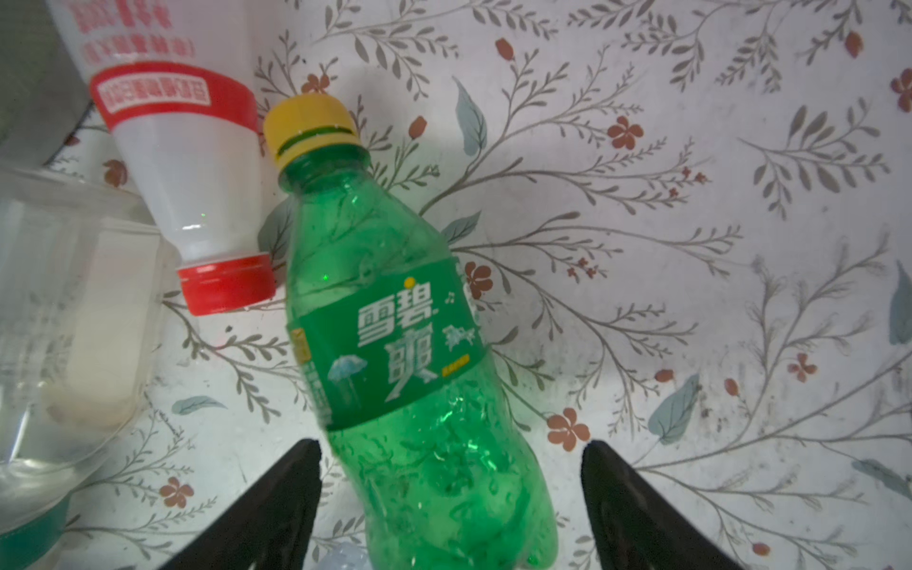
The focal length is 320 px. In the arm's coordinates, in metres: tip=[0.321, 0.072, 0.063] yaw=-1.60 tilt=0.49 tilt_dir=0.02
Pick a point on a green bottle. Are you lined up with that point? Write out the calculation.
Green bottle: pixel (435, 456)
Spot straight below the gripper: (449, 459)
Gap right in the picture: about -0.003 m
Gap up in the picture: about 0.005 m
Picture right, in the arm's axes = (cos(yaw), sin(yaw)) = (cos(-1.60), sin(-1.60)) = (-0.029, -1.000)
Picture up, in the arm's axes = (-sin(yaw), cos(yaw)) = (1.000, -0.029)
Move = gap right * picture right + gap up * picture up = -0.003 * (-0.029, -1.000) + 0.005 * (1.000, -0.029) = (0.005, 0.003) m
New position = tip + move = (0.321, 0.072) + (0.005, 0.003) = (0.326, 0.075) m
Length of the move = sqrt(0.005^2 + 0.003^2) = 0.006 m
Lined up (within 0.02 m)? 0.006 < 0.02, so yes
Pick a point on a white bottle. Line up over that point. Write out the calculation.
White bottle: pixel (159, 54)
Spot straight below the gripper: (449, 459)
Gap right in the picture: about -0.087 m
Gap up in the picture: about 0.114 m
Picture right, in the arm's axes = (cos(yaw), sin(yaw)) = (cos(-1.60), sin(-1.60)) = (-0.029, -1.000)
Picture up, in the arm's axes = (-sin(yaw), cos(yaw)) = (1.000, -0.029)
Move = gap right * picture right + gap up * picture up = -0.087 * (-0.029, -1.000) + 0.114 * (1.000, -0.029) = (0.117, 0.084) m
New position = tip + move = (0.321, 0.072) + (0.117, 0.084) = (0.438, 0.156) m
Length of the move = sqrt(0.117^2 + 0.084^2) = 0.144 m
Lined up before the move (within 0.02 m)? 0.144 >= 0.02, so no
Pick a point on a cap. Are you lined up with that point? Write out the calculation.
Cap: pixel (226, 286)
Spot straight below the gripper: (449, 459)
Gap right in the picture: about -0.081 m
Gap up in the picture: about 0.048 m
Picture right, in the arm's axes = (cos(yaw), sin(yaw)) = (cos(-1.60), sin(-1.60)) = (-0.029, -1.000)
Picture up, in the arm's axes = (-sin(yaw), cos(yaw)) = (1.000, -0.029)
Move = gap right * picture right + gap up * picture up = -0.081 * (-0.029, -1.000) + 0.048 * (1.000, -0.029) = (0.050, 0.080) m
New position = tip + move = (0.321, 0.072) + (0.050, 0.080) = (0.371, 0.152) m
Length of the move = sqrt(0.050^2 + 0.080^2) = 0.094 m
Lined up (within 0.02 m)? 0.094 >= 0.02, so no
